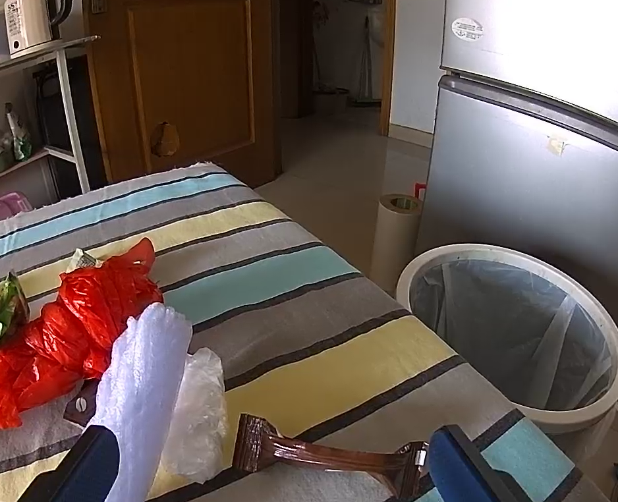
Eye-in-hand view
[request] At what distance from the camera does pixel [278, 439] appear (millimetres)? No need to be exact.
[reply] 162
[request] Say the depth of pixel [439, 164]. In millimetres, please. No need to be exact.
[reply] 740
[request] Depth reading at pixel [282, 346] (millimetres)? No need to be exact.
[reply] 232
